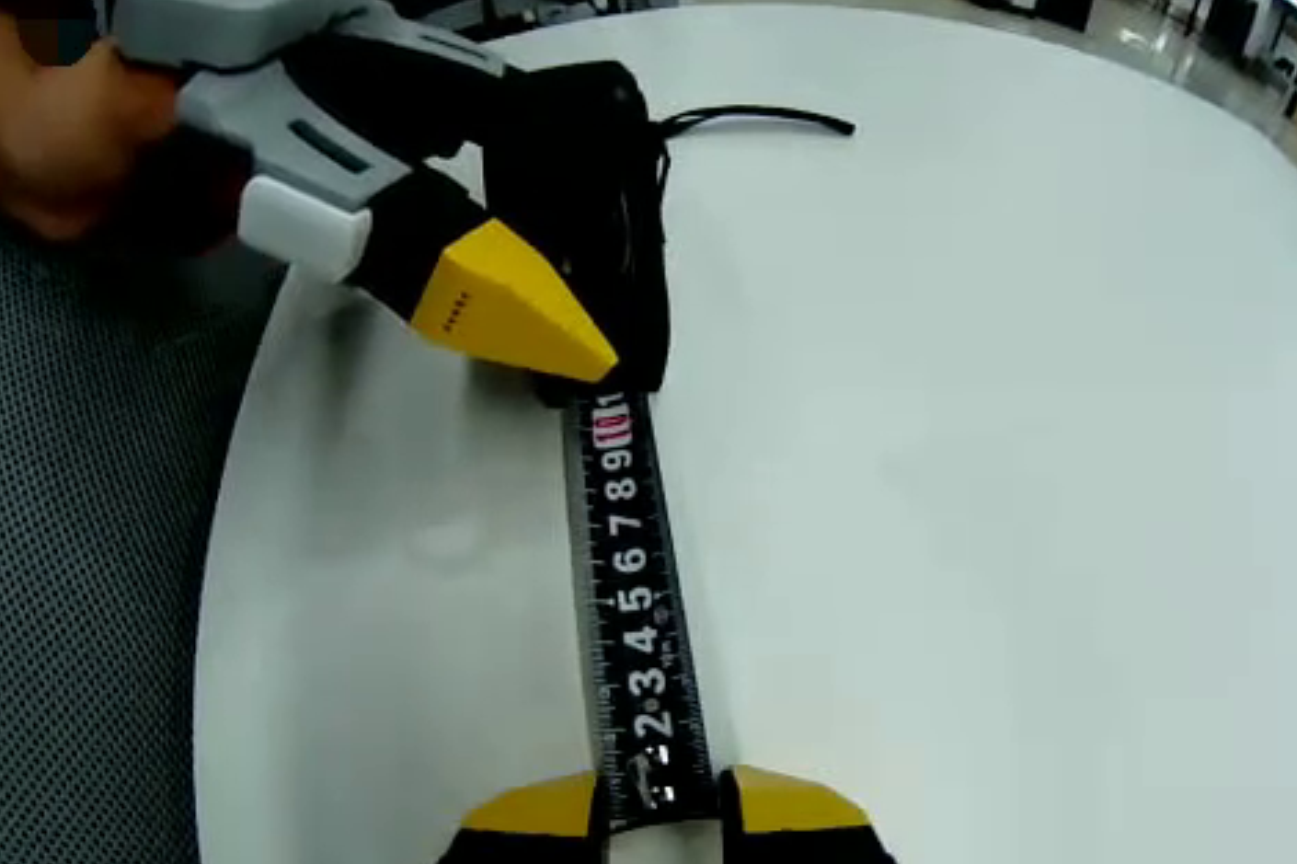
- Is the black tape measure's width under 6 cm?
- Yes
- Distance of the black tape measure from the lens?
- ~11.6 cm
